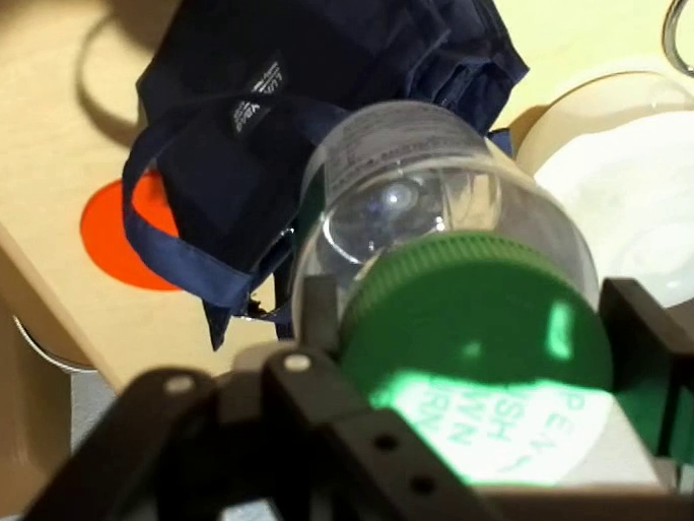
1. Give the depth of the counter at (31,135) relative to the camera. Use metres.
0.620 metres
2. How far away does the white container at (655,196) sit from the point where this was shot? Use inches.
24.1 inches
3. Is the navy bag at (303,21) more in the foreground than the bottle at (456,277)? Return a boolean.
false
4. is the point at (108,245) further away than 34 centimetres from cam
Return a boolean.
true
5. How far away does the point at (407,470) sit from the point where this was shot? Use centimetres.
9.1 centimetres
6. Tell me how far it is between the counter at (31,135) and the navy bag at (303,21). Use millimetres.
320 millimetres
